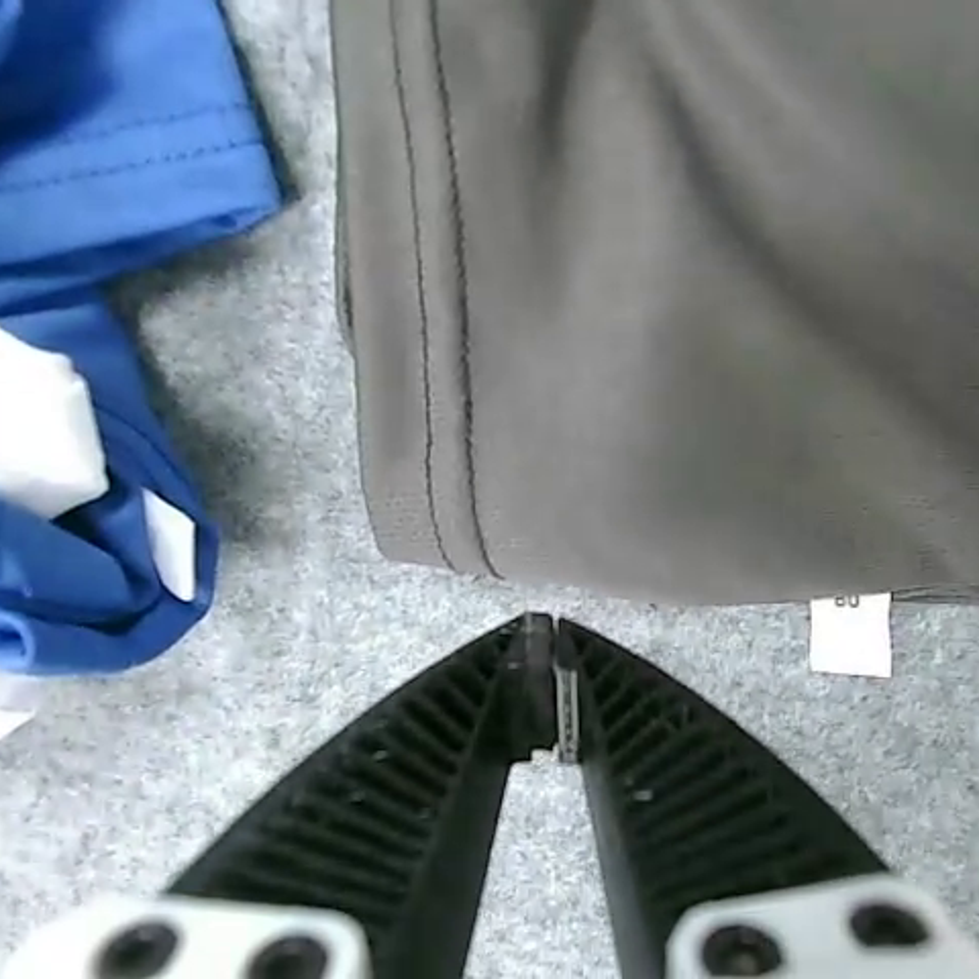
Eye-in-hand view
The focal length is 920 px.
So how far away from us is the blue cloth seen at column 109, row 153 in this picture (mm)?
In camera coordinates, the blue cloth seen at column 109, row 153 has a depth of 147mm.
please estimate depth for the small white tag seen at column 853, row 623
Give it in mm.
The z-distance from the camera to the small white tag seen at column 853, row 623 is 183mm.
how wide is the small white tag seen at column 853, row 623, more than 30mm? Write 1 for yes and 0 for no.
0
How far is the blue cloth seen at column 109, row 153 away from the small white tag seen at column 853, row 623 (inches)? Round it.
The real-world distance between the blue cloth seen at column 109, row 153 and the small white tag seen at column 853, row 623 is approximately 6in.
